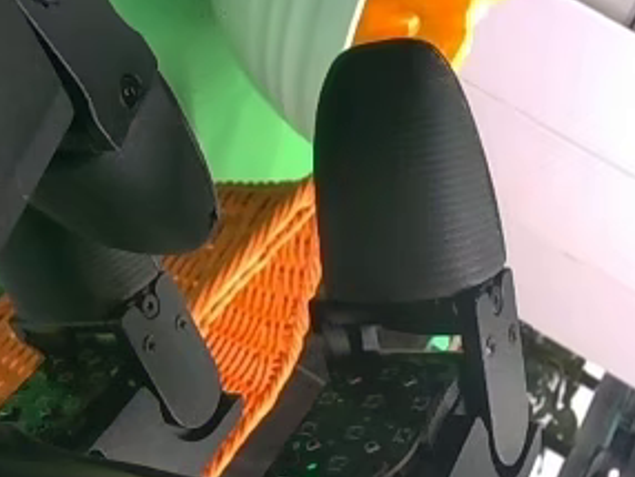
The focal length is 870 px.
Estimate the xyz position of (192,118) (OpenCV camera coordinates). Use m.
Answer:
(-0.062, -0.059, 0.453)

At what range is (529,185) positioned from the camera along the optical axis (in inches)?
102.68

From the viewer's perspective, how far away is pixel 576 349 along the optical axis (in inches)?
112.17

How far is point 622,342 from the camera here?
107.93 inches

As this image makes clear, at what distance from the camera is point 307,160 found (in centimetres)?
65.3

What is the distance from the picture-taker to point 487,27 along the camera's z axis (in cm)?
243.3

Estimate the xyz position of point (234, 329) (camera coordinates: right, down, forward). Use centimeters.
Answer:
(-5.0, 5.6, 53.0)

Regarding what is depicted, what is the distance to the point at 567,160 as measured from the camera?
2.507 metres

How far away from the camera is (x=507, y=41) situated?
95.36 inches

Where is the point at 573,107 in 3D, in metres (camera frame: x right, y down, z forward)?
(0.719, -0.365, 2.421)

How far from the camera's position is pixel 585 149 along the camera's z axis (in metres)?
2.460

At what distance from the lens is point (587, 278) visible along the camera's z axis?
267.9cm
